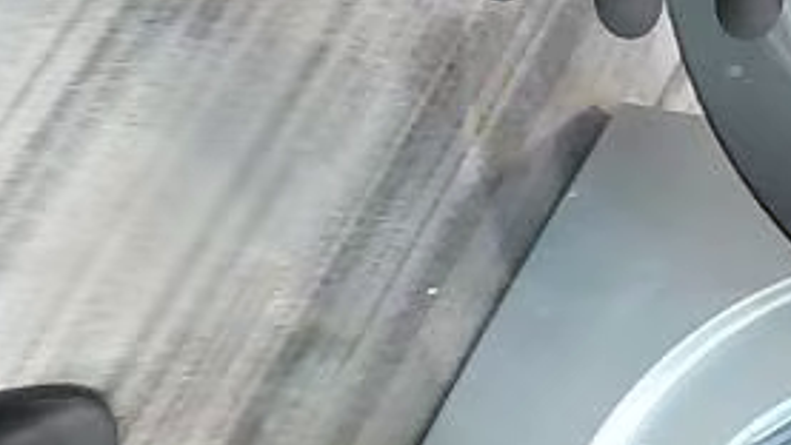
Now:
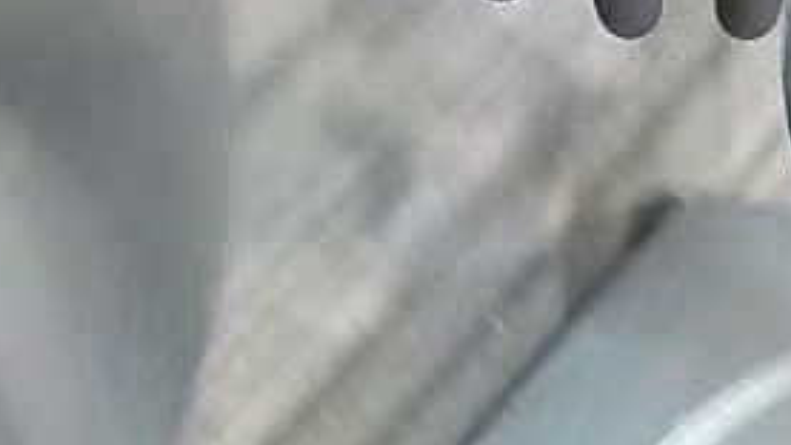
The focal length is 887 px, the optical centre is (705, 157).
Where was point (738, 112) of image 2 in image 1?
hidden
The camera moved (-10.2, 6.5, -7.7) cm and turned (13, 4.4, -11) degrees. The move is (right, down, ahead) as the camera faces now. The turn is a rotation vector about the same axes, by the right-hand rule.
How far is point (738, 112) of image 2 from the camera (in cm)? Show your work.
Same point in image 1: hidden, so can't triangulate
Estimated depth ≈ 75.1 cm
